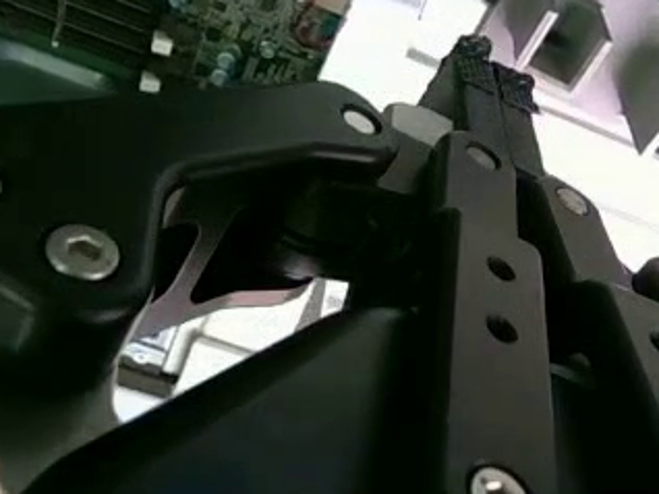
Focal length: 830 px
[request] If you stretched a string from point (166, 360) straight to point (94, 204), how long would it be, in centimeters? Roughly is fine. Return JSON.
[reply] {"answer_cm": 19}
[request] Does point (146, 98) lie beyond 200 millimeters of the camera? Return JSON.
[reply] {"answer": false}
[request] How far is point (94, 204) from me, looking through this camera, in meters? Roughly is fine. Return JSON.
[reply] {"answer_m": 0.08}
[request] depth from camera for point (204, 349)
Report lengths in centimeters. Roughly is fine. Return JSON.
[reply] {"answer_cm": 26}
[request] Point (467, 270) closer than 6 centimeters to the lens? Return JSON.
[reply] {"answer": false}
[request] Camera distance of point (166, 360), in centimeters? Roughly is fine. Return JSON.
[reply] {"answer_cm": 26}
